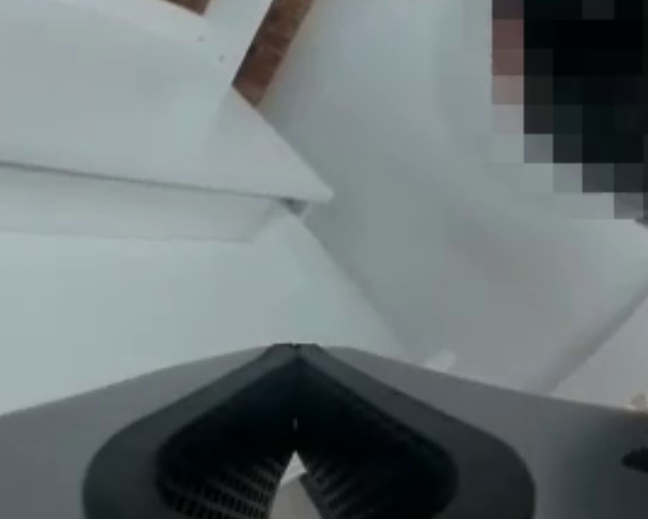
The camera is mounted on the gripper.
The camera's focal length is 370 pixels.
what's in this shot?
A close view of plain white panels and surfaces, with a bit of reddish-brown showing at the top and a dark gripper along the bottom.
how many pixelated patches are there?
There's one, in the top right.
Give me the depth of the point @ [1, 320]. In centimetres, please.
Looks like 25.4 cm.
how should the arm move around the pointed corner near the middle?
Go slowly and keep the gripper clear of it so it doesn't knock or scrape the edge.
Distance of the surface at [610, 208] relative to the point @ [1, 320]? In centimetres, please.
About 82.6 cm, straight-line.
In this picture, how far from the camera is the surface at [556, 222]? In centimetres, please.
It's roughly 61.4 cm from the lens.
